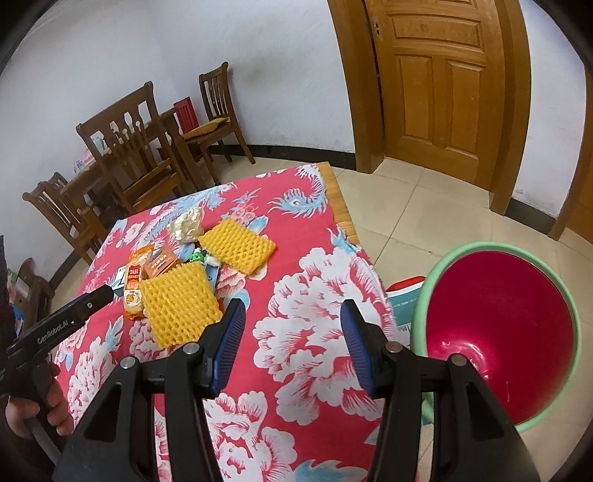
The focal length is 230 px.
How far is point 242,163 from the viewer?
192.2 cm

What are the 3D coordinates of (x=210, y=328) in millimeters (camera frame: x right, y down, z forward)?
(-37, 36, 90)

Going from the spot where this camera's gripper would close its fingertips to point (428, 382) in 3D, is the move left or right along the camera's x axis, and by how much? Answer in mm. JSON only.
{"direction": "right", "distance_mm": 47}

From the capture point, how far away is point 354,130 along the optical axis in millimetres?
1192

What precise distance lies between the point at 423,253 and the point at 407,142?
2.717 ft

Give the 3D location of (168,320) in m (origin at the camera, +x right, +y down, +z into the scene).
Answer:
(-0.128, 0.075, 0.197)

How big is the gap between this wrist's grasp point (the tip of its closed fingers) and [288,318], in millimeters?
88

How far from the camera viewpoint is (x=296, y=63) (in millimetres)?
1065

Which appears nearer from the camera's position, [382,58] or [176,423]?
[176,423]

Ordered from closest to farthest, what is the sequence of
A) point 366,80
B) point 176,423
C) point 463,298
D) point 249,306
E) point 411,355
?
point 176,423 → point 411,355 → point 249,306 → point 463,298 → point 366,80

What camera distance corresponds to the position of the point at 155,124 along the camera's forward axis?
85.8 centimetres

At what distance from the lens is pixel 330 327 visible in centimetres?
19.5

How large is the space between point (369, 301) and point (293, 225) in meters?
0.149

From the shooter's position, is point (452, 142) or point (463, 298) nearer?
point (463, 298)

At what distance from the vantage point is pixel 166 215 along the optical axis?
1.384ft

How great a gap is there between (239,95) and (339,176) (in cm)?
106.0

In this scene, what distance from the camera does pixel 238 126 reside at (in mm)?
1611

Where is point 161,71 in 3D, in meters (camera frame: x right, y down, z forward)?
(-1.502, -1.973, 1.665)

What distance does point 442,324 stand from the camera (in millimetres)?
330

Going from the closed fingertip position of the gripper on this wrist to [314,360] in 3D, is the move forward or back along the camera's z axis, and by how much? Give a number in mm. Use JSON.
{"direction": "forward", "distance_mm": 47}

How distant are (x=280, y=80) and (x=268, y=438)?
1.661 m

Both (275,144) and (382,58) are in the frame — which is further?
(275,144)

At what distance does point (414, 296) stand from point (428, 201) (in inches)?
32.60

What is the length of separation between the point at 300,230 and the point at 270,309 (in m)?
0.114

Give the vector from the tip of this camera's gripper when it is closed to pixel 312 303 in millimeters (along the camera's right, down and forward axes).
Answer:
(16, 20, 87)

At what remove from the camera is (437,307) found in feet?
0.898

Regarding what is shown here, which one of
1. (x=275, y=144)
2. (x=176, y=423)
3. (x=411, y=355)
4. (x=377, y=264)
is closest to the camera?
(x=176, y=423)
